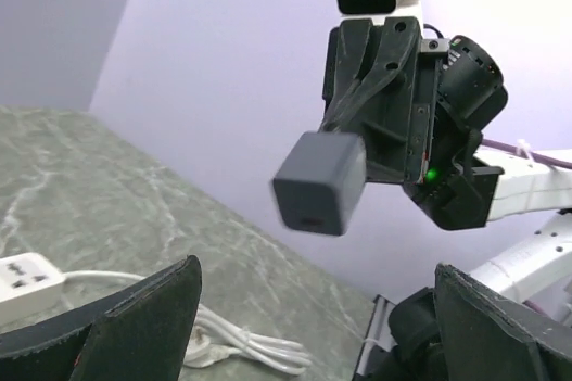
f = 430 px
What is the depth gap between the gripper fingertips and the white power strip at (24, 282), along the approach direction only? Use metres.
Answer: Around 0.108 metres to go.
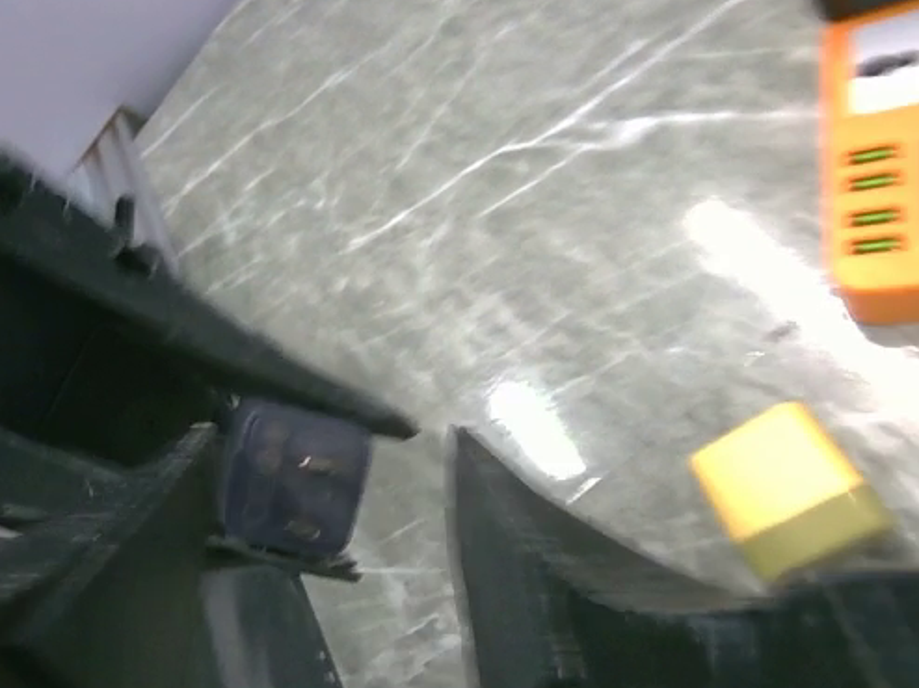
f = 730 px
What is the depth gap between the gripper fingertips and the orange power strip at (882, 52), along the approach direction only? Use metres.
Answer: Around 0.147 metres to go.
